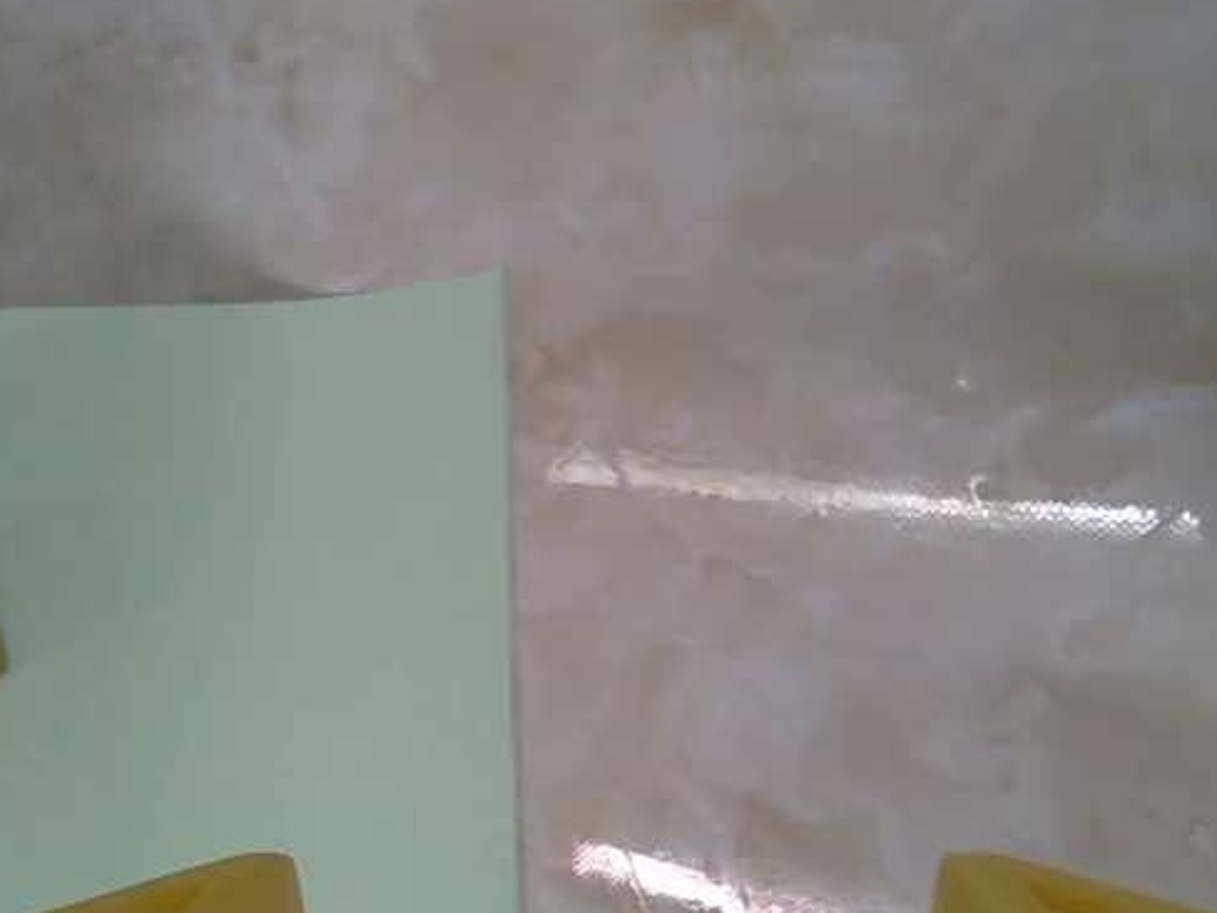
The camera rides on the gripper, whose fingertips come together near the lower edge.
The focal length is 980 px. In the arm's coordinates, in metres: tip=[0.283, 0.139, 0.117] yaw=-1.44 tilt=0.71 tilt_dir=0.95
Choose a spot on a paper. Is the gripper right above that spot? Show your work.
Paper: at (190, 620)
Where the gripper would land: (916, 724)
Error right in the image ≈ -0.222 m
Error up in the image ≈ 0.010 m
Image right, in the arm's axes = (cos(yaw), sin(yaw)) = (cos(-1.44), sin(-1.44)) = (0.130, -0.991)
Image up, in the arm's axes = (-sin(yaw), cos(yaw)) = (0.991, 0.130)
Move = error right * image right + error up * image up = -0.222 * (0.130, -0.991) + 0.010 * (0.991, 0.130) = (-0.019, 0.221) m
Target = tip + move = (0.283, 0.139) + (-0.019, 0.221) = (0.264, 0.360) m
Distance to move = sqrt((-0.019)^2 + 0.221^2) = 0.222 m
Lined up (within 0.02 m)? 0.222 >= 0.02, so no
